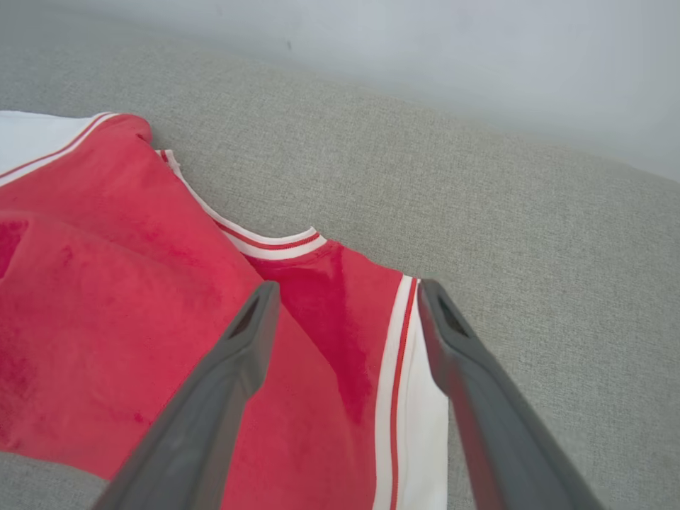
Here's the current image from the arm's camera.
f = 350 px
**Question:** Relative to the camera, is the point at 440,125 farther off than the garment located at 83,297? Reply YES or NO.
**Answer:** YES

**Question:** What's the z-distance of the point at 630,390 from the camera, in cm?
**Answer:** approx. 21.6 centimeters

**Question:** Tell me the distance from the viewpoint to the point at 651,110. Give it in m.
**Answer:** approx. 0.390 meters

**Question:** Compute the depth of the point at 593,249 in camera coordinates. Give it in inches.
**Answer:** approx. 10.2 inches

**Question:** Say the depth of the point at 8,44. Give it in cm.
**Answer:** approx. 32.8 centimeters

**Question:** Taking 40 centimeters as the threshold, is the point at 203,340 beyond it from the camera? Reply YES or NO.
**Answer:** NO

